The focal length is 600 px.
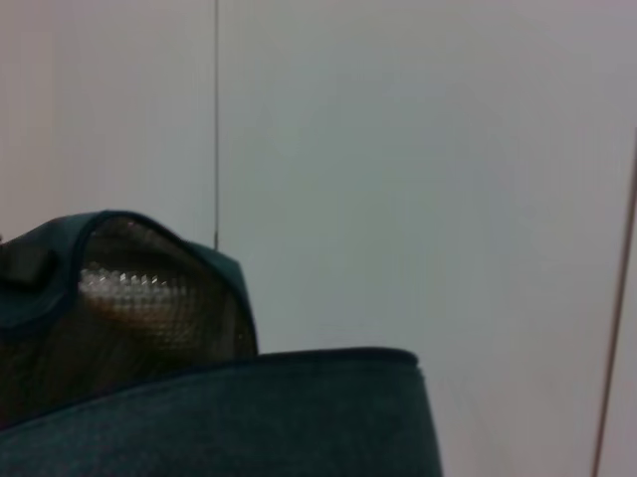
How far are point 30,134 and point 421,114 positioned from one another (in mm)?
553

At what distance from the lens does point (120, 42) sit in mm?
586

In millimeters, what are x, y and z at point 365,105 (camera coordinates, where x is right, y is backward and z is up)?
(26, -381, 85)

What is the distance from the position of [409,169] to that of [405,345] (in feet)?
0.373

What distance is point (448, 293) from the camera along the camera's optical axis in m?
0.362

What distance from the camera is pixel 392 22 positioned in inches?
14.17

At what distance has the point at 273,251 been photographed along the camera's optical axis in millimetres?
460

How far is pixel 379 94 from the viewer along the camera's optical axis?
0.373 metres

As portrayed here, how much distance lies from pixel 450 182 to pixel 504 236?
4.4 centimetres

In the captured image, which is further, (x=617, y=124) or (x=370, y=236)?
(x=370, y=236)

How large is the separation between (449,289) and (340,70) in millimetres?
157

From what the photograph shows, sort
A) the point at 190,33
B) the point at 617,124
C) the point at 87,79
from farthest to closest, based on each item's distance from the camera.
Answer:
the point at 87,79 > the point at 190,33 > the point at 617,124

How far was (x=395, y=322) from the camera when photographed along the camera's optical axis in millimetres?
392

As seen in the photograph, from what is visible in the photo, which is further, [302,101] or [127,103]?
[127,103]

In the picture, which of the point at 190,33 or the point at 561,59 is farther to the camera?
the point at 190,33

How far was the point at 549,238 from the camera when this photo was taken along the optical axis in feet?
1.039

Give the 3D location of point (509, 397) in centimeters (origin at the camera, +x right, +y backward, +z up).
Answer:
(10.5, -34.7, -9.0)

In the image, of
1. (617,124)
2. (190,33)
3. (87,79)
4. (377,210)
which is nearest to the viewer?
(617,124)

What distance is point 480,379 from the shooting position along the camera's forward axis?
357 millimetres

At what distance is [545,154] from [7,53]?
26.81 inches

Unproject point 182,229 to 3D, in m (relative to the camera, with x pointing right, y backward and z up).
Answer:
(-0.127, -0.538, 0.010)

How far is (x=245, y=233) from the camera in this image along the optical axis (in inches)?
18.85

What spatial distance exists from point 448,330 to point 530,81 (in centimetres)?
15.0
